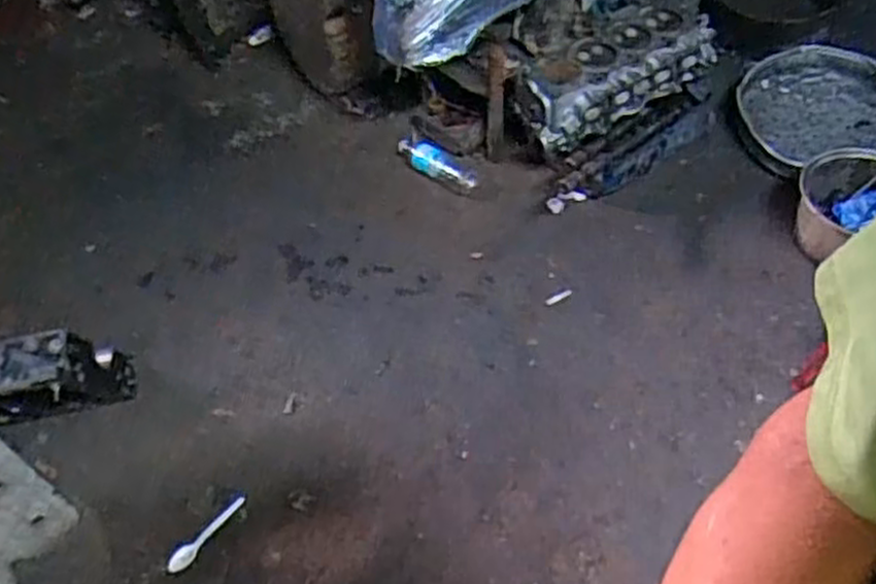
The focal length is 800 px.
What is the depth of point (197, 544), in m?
1.308
